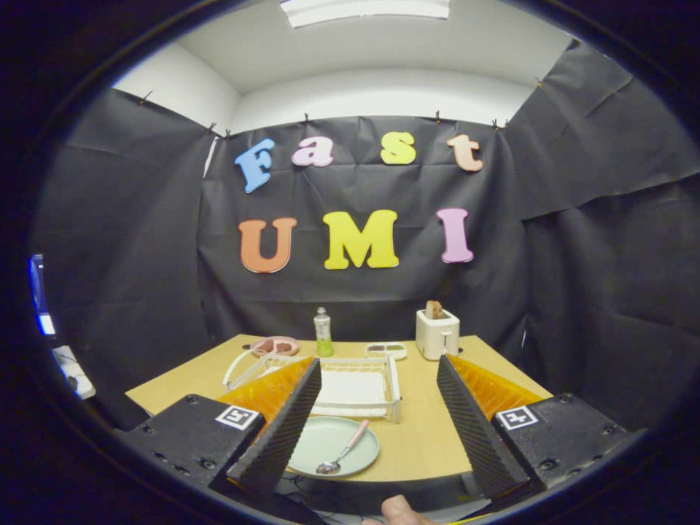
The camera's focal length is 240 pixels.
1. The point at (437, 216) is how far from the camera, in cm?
108.8 cm.
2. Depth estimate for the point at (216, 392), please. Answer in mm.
466 mm from the camera.
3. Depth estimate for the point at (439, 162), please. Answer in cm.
Close to 110.0 cm.
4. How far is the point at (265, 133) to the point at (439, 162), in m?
roughly 1.056 m
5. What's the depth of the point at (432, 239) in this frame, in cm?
108.3 cm.
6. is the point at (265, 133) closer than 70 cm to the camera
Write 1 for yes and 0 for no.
0
